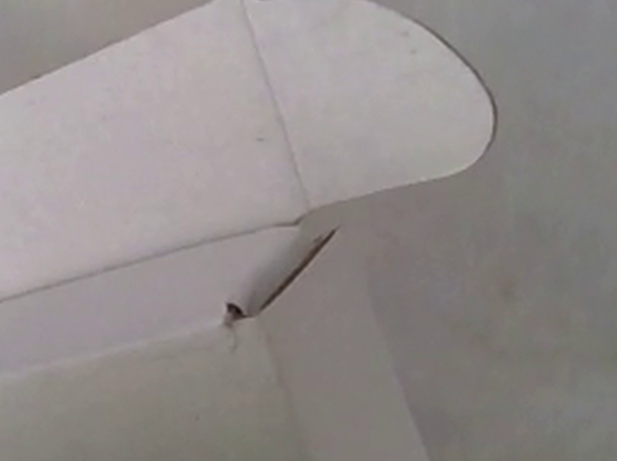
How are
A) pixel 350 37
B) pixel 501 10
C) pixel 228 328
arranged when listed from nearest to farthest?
pixel 228 328, pixel 350 37, pixel 501 10

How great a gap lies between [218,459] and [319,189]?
4.2 cm

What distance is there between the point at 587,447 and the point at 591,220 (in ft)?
0.170

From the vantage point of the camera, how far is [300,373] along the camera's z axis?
3.64 inches

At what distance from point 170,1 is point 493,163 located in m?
0.100

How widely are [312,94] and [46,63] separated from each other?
17.2cm

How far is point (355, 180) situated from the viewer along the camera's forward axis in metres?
0.118

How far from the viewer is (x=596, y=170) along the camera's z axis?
0.235 metres

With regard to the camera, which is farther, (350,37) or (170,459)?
(350,37)

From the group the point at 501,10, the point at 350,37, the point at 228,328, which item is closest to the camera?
the point at 228,328

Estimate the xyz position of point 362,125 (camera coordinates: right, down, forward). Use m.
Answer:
(0.006, -0.012, 0.116)

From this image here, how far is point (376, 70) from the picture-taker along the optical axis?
115mm

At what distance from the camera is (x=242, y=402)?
0.288 feet

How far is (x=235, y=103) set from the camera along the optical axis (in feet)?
0.396

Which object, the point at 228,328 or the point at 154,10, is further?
the point at 154,10

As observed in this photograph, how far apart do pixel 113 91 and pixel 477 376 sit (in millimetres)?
128

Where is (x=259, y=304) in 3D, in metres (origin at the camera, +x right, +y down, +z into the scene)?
(-0.005, 0.007, 0.090)

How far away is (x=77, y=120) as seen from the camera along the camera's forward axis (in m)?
0.129

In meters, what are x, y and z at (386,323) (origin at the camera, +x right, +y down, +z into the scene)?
(0.018, 0.022, 0.230)

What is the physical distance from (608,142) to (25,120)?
5.94 inches

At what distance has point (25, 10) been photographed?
0.275m

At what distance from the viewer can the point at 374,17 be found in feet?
0.373
